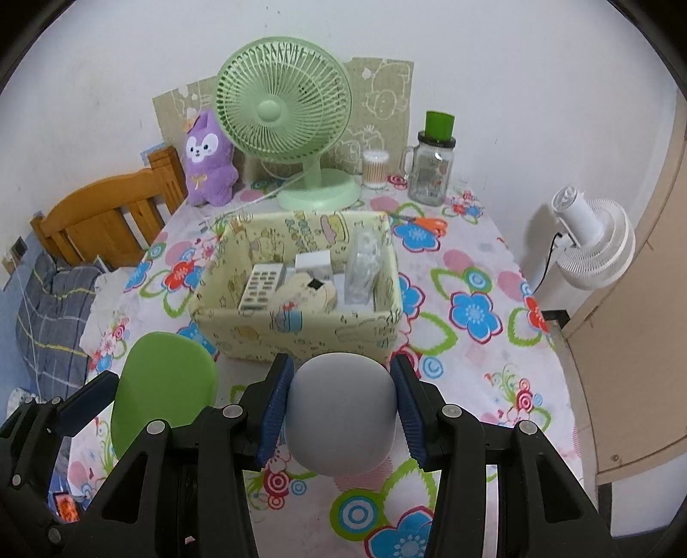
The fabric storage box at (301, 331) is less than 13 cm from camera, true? no
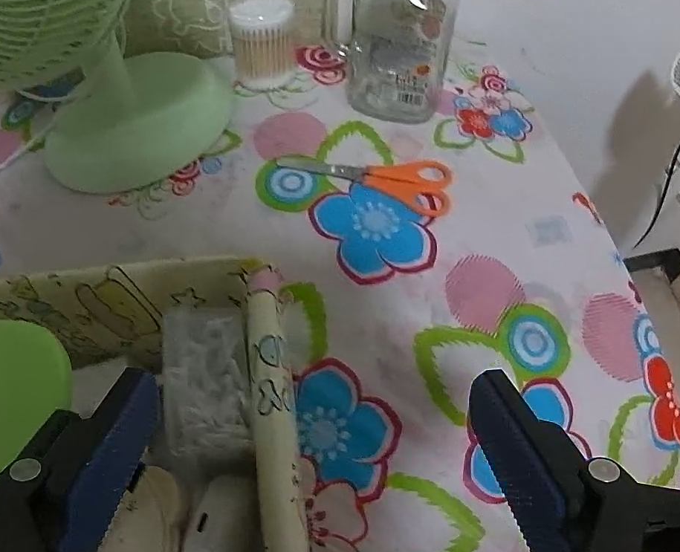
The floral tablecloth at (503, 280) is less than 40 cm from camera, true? yes
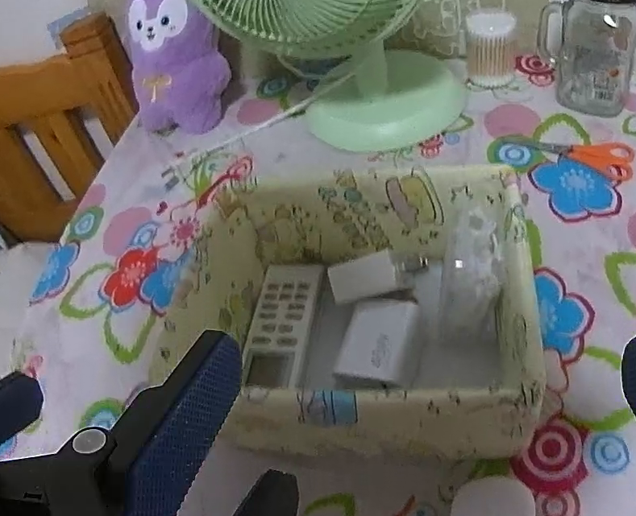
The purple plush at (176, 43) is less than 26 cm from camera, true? no
